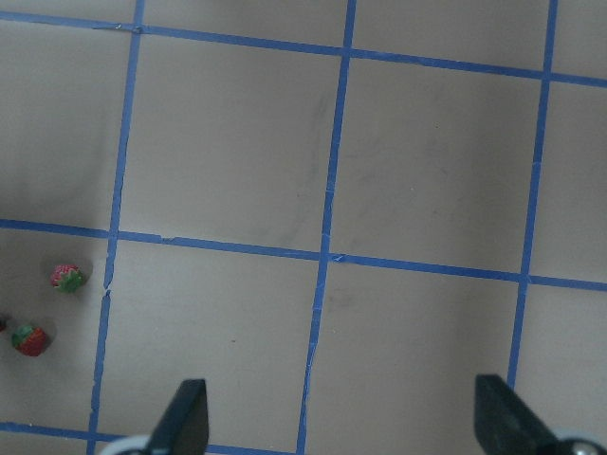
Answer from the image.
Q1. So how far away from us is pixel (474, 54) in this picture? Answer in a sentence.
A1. The depth is 51 centimeters.

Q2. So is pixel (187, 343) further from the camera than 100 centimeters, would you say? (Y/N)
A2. N

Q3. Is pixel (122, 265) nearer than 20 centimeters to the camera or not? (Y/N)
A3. N

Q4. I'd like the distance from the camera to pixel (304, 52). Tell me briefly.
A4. Depth: 50 centimeters.

